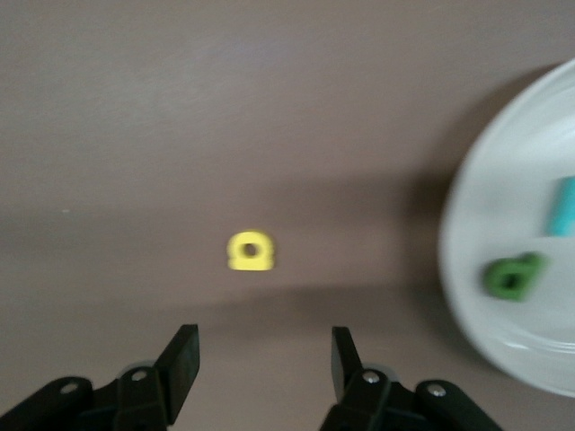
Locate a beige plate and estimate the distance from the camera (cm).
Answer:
(503,206), 19.9 cm
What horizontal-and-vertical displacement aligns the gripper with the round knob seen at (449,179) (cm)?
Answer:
no round knob in this image
